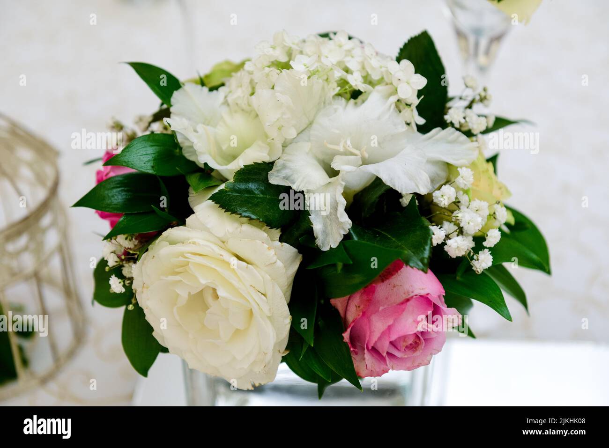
> Along the viewing direction, how far away is the cream colored rose at (219, 293)?
around 36 cm
> Camera-to-pink rose at (396, 320) range?
around 38 cm
> The white gladiolus flower at (365, 157) — depth?
around 37 cm
